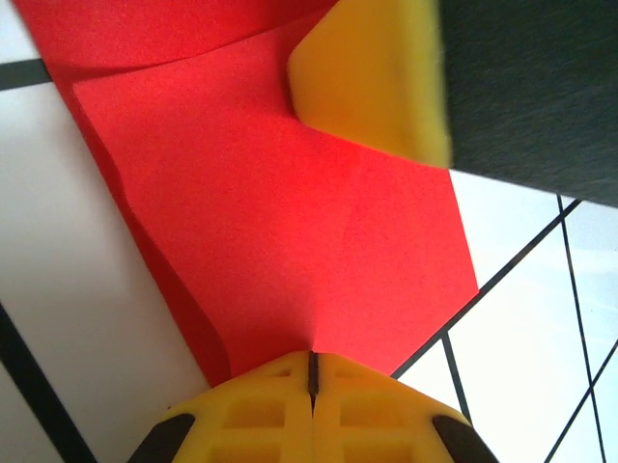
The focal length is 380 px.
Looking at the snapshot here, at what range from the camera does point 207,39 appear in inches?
3.13

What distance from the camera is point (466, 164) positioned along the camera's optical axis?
6.0 cm

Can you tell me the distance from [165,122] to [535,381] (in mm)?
181

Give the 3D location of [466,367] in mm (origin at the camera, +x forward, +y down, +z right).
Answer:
(137, 48, 58)

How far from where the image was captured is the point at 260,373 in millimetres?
79

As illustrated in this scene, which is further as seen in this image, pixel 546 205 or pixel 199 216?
pixel 546 205

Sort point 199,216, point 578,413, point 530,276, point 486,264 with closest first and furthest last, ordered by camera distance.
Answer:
point 199,216, point 486,264, point 530,276, point 578,413

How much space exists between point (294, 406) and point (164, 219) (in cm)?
4.3

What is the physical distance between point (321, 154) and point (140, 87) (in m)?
0.04

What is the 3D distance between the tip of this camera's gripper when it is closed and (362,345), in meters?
0.02

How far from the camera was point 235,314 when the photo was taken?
85mm

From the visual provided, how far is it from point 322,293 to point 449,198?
60 millimetres

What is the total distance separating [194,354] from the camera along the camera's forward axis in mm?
80

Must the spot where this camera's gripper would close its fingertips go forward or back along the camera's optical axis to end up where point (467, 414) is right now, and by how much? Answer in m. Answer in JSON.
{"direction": "forward", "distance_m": 0.045}

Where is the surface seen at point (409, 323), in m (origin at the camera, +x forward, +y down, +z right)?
(0.119, 0.028, 0.032)

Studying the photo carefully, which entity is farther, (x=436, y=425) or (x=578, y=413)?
(x=578, y=413)

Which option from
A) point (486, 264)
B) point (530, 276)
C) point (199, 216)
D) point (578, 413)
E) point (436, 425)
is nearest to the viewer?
point (436, 425)

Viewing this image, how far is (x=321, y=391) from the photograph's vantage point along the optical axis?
7.1 centimetres

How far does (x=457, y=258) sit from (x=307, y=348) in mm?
66

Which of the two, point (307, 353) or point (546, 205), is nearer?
point (307, 353)

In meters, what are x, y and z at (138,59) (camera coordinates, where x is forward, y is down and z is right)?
(0.072, -0.033, -0.032)

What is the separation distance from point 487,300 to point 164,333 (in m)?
0.12

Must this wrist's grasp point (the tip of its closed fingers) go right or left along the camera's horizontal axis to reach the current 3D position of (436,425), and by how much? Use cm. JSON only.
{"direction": "right", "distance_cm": 1.9}

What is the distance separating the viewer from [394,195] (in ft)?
0.37

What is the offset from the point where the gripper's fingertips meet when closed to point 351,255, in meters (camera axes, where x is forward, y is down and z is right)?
(0.011, -0.028, 0.011)

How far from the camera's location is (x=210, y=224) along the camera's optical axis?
8.1 centimetres

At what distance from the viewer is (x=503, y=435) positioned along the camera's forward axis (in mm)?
153
